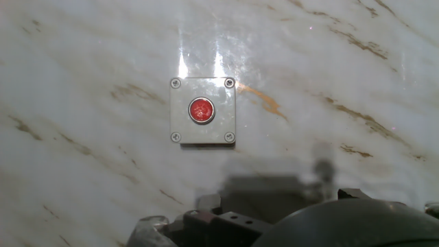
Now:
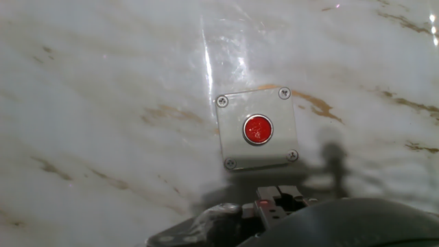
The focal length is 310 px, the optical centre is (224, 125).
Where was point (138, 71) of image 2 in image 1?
[114, 52]
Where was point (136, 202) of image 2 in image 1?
[96, 167]
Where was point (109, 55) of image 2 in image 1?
[90, 35]
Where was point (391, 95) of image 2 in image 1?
[332, 101]
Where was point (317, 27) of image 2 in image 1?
[275, 34]
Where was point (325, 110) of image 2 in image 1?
[273, 108]
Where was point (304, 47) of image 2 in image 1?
[261, 50]
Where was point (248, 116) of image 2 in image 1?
[195, 98]
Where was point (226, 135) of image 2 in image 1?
[174, 112]
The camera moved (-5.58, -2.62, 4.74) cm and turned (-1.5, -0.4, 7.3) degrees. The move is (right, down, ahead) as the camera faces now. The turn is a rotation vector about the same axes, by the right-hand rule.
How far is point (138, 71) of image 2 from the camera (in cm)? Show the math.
In image 1: (114, 52)
Lens distortion: small
Corrected for the turn = (114, 52) rotated by (1.5, 0.4, -7.3) degrees = (107, 58)
Disparity in x = 107 - 138 = -31 px
Pixels from centre = 107 - 224 = -117 px
Depth = (focal length * move right - pixels from centre * move ahead) / disparity = (310 * (-5.58) - (-117) * 4.74) / (-31) = (-1729.8 - (-554.58)) / (-31) = -1175.22 / (-31) = 37.9 cm
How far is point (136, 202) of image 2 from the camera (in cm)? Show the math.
In image 1: (96, 167)
Lens distortion: small
Corrected for the turn = (96, 167) rotated by (1.5, 0.4, -7.3) degrees = (105, 174)
Disparity in x = 105 - 136 = -31 px
Pixels from centre = 105 - 224 = -119 px
Depth = (focal length * move right - pixels from centre * move ahead) / disparity = (310 * (-5.58) - (-119) * 4.74) / (-31) = (-1729.8 - (-564.06)) / (-31) = -1165.74 / (-31) = 37.6 cm
